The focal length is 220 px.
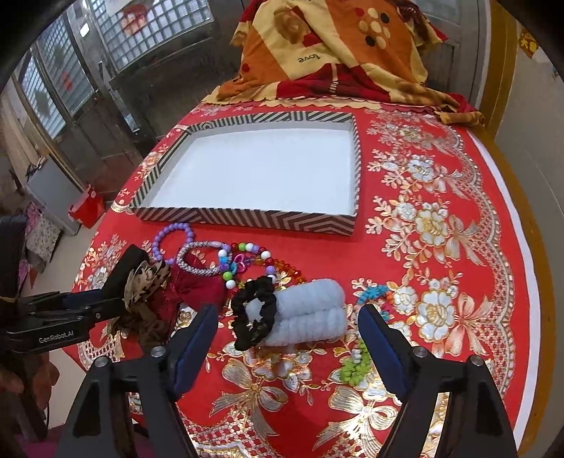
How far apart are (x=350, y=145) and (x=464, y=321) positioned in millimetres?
290

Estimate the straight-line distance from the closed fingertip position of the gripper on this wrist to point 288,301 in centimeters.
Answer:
3.9

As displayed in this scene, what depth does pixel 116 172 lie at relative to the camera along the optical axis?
4.209ft

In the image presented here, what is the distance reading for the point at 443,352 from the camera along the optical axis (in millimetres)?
152

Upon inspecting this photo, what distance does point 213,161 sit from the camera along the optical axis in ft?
1.116

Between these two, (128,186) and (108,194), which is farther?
(108,194)

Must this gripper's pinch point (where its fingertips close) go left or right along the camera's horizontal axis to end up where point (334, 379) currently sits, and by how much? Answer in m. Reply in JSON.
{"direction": "right", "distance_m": 0.044}

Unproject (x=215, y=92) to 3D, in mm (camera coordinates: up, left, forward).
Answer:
(500, 217, 530)

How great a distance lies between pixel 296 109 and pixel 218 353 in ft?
1.540

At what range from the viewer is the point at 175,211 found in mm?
252

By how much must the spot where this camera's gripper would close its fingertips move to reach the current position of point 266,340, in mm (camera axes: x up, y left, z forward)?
(-36, 15, 35)

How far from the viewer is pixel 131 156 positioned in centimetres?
102.9

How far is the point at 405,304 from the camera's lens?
185mm

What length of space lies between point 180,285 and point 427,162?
1.277 feet

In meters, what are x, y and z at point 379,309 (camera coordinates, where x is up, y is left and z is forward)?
(-0.056, -0.091, 0.188)

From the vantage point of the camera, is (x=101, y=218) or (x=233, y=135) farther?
(x=101, y=218)

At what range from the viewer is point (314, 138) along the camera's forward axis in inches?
12.90

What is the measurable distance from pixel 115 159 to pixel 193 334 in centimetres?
170.6

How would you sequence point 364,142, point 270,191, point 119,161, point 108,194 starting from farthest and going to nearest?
point 108,194
point 119,161
point 364,142
point 270,191

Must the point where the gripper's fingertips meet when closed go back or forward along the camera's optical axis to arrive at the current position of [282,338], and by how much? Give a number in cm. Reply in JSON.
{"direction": "forward", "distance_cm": 3.4}

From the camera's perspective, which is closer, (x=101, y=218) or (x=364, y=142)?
(x=364, y=142)

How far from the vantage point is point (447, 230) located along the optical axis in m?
0.213

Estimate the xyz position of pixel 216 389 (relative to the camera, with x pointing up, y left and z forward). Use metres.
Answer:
(-0.136, 0.065, 0.173)

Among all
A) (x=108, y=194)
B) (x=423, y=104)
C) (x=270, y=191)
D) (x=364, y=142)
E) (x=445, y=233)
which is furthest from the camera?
(x=108, y=194)

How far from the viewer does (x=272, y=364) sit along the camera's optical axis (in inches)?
7.10

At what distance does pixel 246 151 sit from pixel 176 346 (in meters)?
0.332

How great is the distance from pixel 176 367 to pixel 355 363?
149 mm
